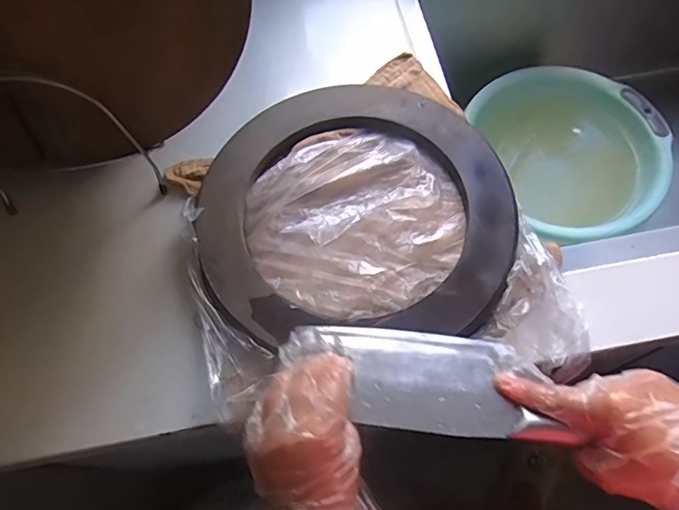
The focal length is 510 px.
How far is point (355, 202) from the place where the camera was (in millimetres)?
469

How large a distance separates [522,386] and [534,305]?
0.080 meters

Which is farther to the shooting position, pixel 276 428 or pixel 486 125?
pixel 486 125

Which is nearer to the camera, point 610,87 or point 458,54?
point 610,87

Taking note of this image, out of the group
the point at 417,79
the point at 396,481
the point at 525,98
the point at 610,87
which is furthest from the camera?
the point at 396,481

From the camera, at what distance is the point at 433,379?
1.276 feet

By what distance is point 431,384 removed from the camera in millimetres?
387

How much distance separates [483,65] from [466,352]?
69.8 cm

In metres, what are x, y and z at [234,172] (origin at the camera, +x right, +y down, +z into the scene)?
(-0.098, -0.077, 0.484)

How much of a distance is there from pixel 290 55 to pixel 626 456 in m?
0.649

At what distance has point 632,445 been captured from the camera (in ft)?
1.053

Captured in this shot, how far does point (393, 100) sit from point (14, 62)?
31.6 centimetres

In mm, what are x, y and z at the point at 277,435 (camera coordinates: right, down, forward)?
(-40, 115, 330)

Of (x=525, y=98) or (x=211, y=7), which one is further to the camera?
(x=525, y=98)

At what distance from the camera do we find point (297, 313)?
1.399 ft

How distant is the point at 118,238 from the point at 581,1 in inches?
29.92

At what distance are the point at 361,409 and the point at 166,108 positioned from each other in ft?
0.953

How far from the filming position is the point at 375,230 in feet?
1.499

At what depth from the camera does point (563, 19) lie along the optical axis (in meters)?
0.824

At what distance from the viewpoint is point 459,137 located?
48.1 cm

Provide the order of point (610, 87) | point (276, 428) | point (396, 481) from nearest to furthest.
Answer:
point (276, 428) → point (610, 87) → point (396, 481)

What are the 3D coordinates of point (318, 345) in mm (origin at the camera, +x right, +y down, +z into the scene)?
(-16, 70, 398)

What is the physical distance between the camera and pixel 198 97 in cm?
42.7
